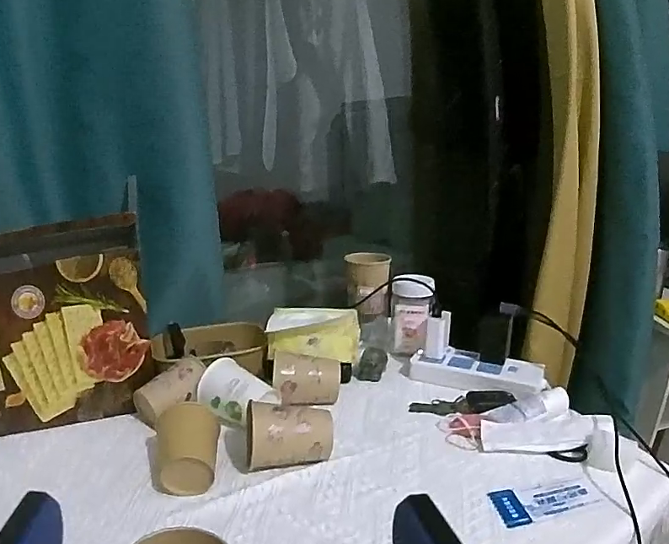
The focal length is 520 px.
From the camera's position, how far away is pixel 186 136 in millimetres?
646

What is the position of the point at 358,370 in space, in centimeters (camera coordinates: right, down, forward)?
(3.5, 13.6, 71.4)

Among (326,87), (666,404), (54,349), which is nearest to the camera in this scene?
(54,349)

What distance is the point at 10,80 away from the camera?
56.8cm

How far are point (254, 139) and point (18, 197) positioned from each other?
0.700 metres

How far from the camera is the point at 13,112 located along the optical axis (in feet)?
1.909

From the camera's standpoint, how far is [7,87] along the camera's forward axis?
22.29 inches

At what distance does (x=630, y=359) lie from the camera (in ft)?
3.243

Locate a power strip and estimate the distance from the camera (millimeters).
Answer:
(479, 372), 669 millimeters

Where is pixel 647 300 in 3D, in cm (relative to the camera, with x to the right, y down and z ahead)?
(68.1, 2.9, 96.8)

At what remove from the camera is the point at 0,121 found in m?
0.565

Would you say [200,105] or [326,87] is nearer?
[200,105]

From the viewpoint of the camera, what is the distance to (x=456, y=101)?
1.251m

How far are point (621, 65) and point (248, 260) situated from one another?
951 mm

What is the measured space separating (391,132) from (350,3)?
42.9 centimetres

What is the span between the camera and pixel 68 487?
451 mm

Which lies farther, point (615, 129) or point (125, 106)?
point (615, 129)

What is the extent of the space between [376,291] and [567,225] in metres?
0.500
